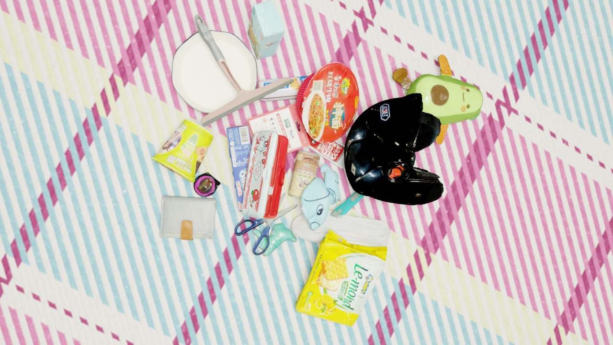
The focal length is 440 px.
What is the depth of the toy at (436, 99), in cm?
111.4
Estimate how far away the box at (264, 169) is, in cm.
100.8
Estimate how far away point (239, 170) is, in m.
1.046
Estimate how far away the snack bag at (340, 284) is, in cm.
105.8
